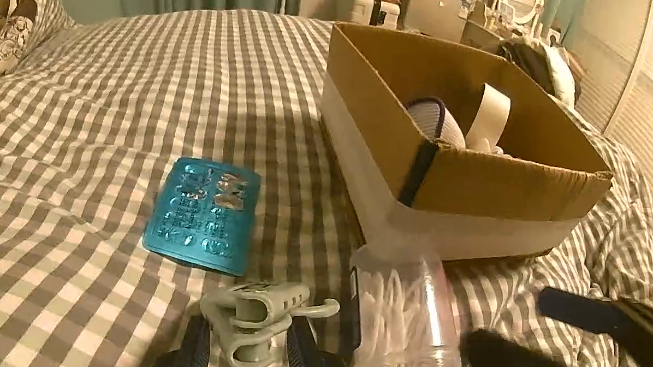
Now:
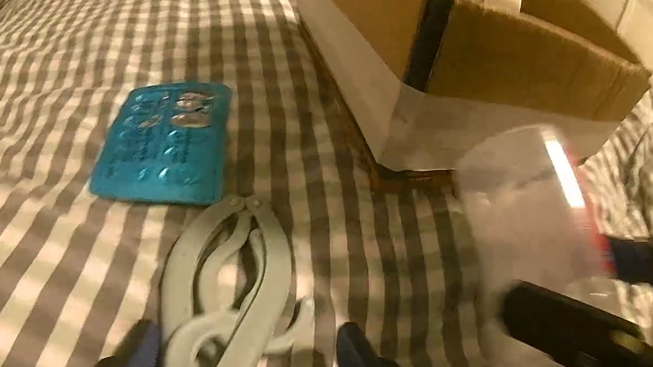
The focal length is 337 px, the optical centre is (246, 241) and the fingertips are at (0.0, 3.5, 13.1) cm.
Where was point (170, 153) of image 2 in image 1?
[211, 228]
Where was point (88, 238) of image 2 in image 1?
[152, 282]
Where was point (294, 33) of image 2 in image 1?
[315, 130]
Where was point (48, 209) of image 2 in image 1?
[116, 254]
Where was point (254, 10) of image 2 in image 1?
[284, 104]
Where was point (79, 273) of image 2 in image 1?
[146, 306]
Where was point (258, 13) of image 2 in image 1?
[287, 107]
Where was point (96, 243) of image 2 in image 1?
[158, 287]
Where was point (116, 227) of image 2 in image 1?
[168, 278]
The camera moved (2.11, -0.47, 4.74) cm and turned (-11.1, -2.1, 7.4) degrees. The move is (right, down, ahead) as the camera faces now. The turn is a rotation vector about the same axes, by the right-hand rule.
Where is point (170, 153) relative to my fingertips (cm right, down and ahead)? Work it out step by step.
In image 1: (211, 228)
Lens distortion: small
Without the rotation = (211, 228) rotated by (11.1, 2.1, -7.4) degrees = (217, 166)
Shift in x = 217 - 170 = 47 px
Pixels from centre = 217 - 246 = -29 px
Depth = (focal length · move right - pixels from centre · move ahead) / shift = (337 · 2.11 - (-29) · 4.74) / 47 = (711.07 - (-137.46)) / 47 = 848.53 / 47 = 18.1 cm
Right of the camera ≈ -4.2 cm
Down from the camera ≈ -4.9 cm
Offset = (right, down, depth) - fingertips = (-4.2, -4.9, 18.1) - (0.0, 3.5, 13.1) = (-4.2, -8.4, 5.0) cm
Would the fingertips close on that exact spot? no
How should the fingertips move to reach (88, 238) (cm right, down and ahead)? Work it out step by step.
In image 1: (152, 282)
Lens distortion: too large to triangulate
Depth by eye ≈ 12.4 cm
Right of the camera ≈ -6.3 cm
Down from the camera ≈ -0.1 cm
Offset = (right, down, depth) - fingertips = (-6.3, -0.1, 12.4) - (0.0, 3.5, 13.1) = (-6.3, -3.6, -0.7) cm
Would the fingertips close on that exact spot? no
